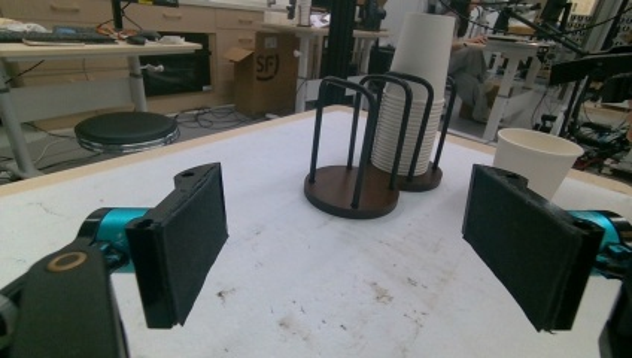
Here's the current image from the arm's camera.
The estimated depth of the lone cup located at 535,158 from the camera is 29 cm.
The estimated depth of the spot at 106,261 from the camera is 6 cm.
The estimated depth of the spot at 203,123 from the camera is 235 cm.
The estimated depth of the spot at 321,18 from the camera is 228 cm.
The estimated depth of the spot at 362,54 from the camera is 290 cm.
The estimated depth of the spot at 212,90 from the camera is 265 cm.
